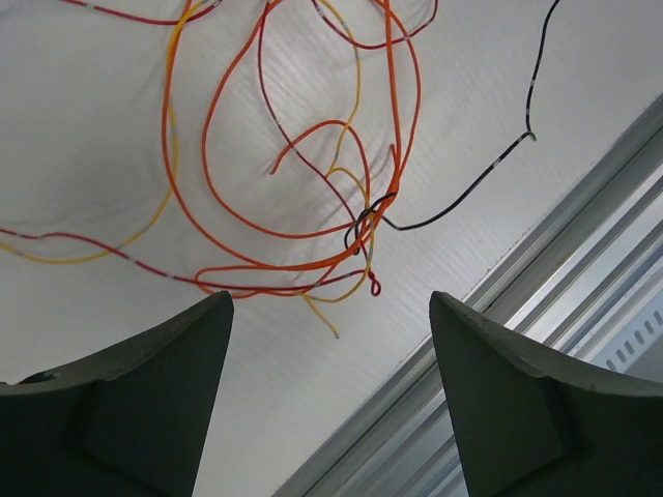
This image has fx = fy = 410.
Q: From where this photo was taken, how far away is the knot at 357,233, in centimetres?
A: approx. 21.9 centimeters
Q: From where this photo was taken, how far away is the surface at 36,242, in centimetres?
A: approx. 18.3 centimeters
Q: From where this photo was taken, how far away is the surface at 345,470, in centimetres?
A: approx. 27.9 centimeters
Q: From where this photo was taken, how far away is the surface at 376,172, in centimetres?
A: approx. 21.1 centimeters
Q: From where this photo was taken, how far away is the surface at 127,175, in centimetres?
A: approx. 18.3 centimeters
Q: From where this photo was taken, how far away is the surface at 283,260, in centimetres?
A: approx. 21.5 centimeters
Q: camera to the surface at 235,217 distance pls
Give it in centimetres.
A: approx. 20.1 centimeters
